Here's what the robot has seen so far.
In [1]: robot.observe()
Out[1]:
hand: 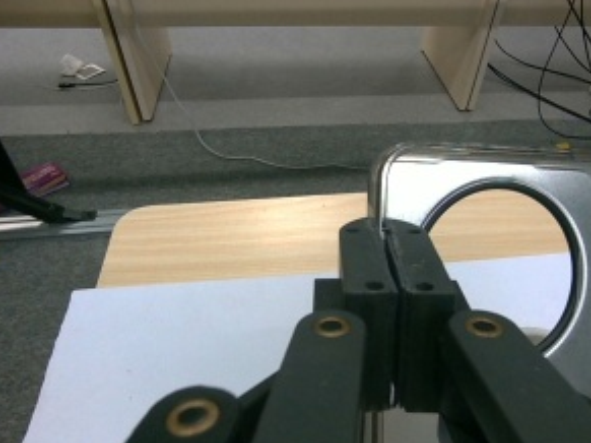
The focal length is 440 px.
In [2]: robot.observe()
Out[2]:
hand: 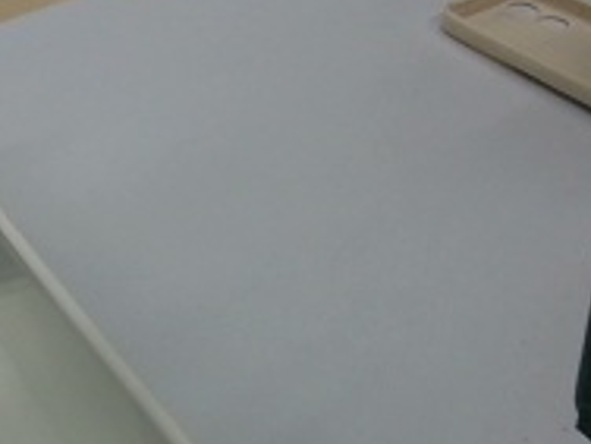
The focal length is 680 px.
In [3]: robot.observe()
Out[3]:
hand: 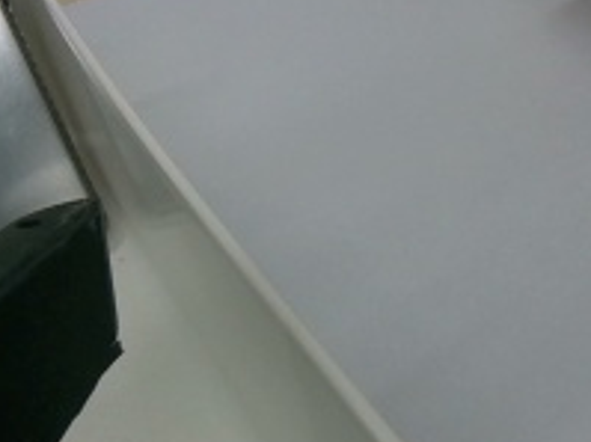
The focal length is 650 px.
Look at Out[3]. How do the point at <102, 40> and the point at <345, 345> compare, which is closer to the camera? point at <345, 345>
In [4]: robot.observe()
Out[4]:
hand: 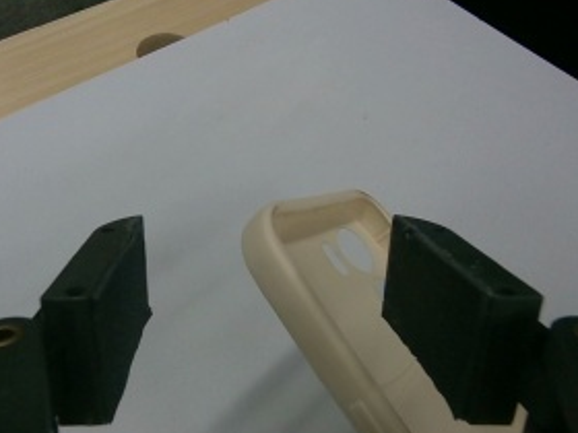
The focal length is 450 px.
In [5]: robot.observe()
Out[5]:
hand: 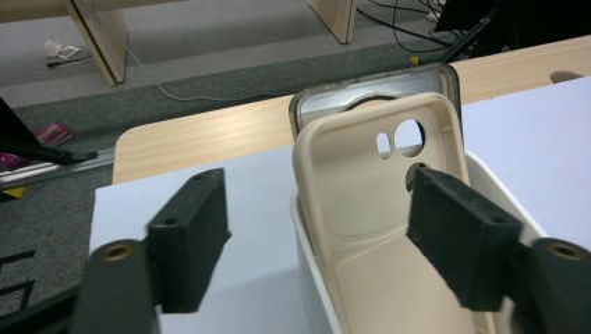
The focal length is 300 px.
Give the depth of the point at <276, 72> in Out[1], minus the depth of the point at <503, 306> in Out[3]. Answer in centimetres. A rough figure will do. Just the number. 162
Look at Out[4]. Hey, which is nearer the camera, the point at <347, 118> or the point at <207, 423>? point at <207, 423>
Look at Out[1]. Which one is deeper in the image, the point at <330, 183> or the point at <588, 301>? point at <330, 183>
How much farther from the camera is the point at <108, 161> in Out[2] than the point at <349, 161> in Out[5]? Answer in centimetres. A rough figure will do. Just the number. 17
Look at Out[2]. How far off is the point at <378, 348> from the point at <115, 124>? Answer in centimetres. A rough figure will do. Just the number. 17
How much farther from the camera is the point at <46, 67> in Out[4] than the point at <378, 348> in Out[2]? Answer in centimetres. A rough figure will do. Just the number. 8
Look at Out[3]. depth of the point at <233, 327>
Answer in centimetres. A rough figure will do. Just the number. 17
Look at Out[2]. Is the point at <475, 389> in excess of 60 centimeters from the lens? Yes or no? no
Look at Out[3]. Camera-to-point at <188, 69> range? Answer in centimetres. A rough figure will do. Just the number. 33
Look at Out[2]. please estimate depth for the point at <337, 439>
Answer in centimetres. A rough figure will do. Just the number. 22
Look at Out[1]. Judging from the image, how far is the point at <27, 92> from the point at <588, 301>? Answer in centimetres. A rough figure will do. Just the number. 202
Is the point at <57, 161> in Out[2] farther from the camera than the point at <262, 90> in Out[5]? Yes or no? no
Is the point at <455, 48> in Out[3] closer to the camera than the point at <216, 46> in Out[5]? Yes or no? yes
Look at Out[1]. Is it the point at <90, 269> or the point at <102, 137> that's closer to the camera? point at <90, 269>
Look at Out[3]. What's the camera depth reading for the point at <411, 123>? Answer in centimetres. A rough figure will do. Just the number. 30
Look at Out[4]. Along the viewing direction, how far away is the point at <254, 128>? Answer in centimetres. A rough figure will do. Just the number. 30
